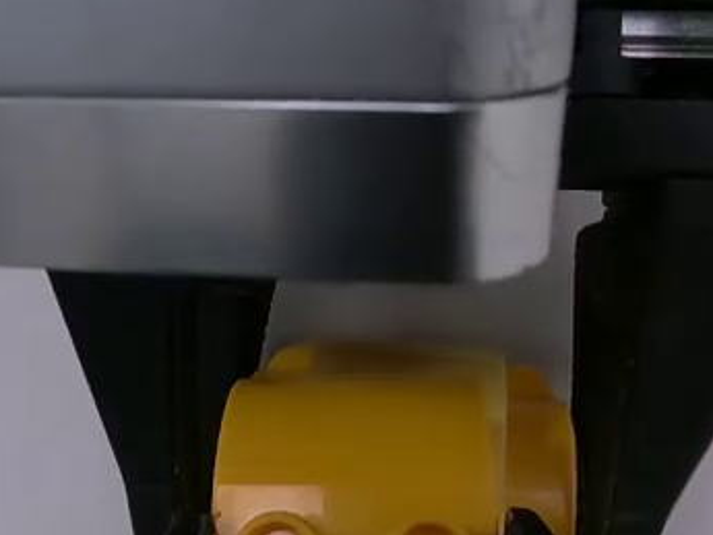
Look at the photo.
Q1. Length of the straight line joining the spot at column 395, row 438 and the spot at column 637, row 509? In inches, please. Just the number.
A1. 1.5

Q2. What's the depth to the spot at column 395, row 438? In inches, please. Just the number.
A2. 3.6

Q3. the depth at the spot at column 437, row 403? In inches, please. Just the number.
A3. 3.7

